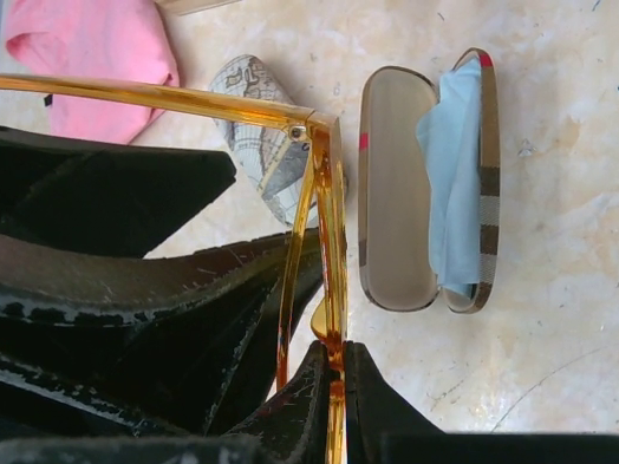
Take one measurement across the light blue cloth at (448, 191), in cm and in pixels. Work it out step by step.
Physical span ≈ 13.6 cm
Edges: (448, 288), (449, 72)
Apparent span = √((449 − 448)² + (288 − 72)²) = 216 px
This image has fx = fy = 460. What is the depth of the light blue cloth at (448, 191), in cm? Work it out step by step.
Distance = focal length × physical span ÷ apparent span = 460 × 13.6 ÷ 216 = 29.0 cm
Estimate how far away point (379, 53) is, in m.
0.347
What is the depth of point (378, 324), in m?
0.342
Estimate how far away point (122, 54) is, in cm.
42.9
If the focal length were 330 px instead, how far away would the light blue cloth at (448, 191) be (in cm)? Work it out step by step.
Distance = focal length × physical span ÷ apparent span = 330 × 13.6 ÷ 216 = 20.8 cm
